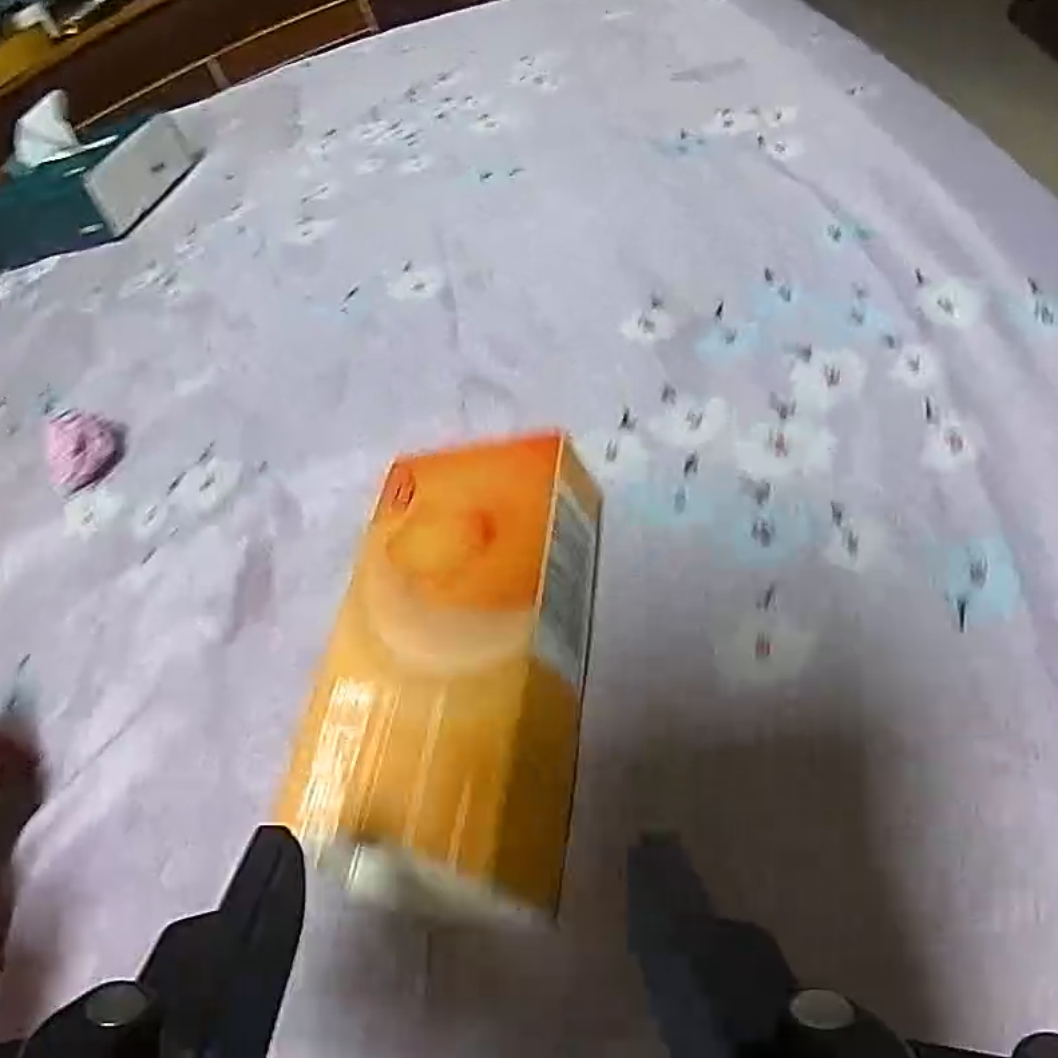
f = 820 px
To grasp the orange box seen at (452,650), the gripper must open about 5.4 cm.
